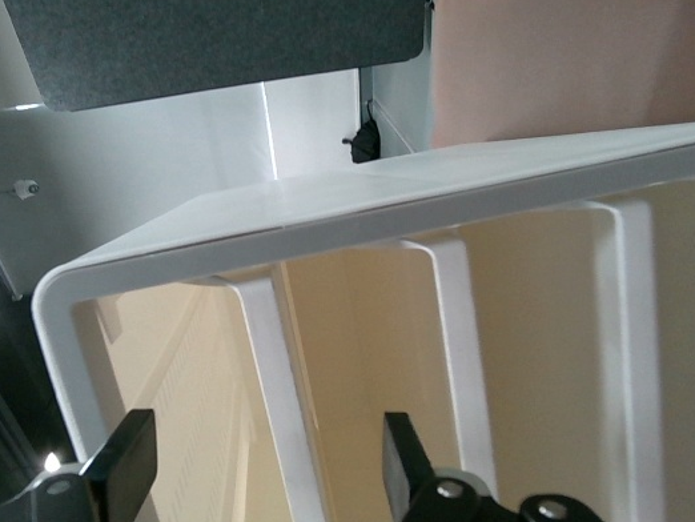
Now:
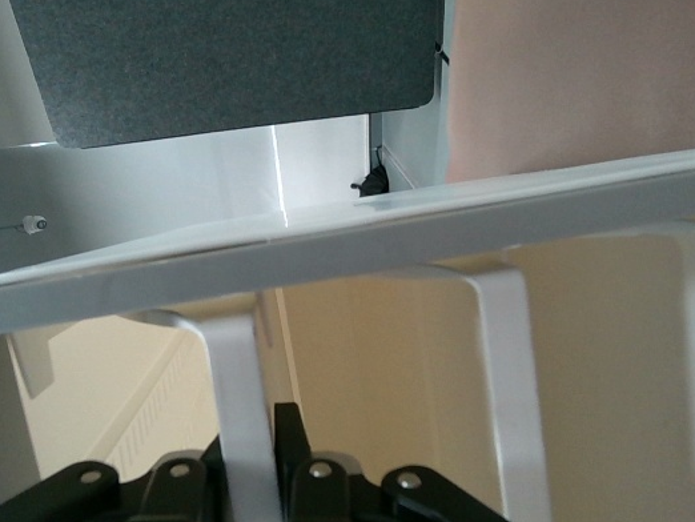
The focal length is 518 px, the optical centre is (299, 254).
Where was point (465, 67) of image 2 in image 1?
[447, 37]
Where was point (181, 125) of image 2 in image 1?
[170, 85]
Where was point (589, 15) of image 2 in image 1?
out of view
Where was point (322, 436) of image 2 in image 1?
[324, 372]
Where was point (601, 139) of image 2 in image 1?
[563, 110]
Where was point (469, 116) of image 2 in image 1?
[452, 82]
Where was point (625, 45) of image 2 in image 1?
[582, 28]
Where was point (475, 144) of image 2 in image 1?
[458, 109]
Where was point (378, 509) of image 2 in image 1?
on the gripper
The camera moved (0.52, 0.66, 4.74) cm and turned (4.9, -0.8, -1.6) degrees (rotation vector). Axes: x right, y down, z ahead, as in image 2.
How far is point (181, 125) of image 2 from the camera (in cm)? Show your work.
Match in image 1: (170, 85)
Lens distortion: small
Corrected for the turn = (170, 85) rotated by (-4.9, 0.8, 1.6) degrees = (185, 130)
Shift in y = 130 - 125 = 5 px, too small to triangulate
Depth ≈ 262.3 cm
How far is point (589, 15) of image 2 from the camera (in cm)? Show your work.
Match in image 1: out of view, so can't triangulate
Depth ≈ 32.0 cm
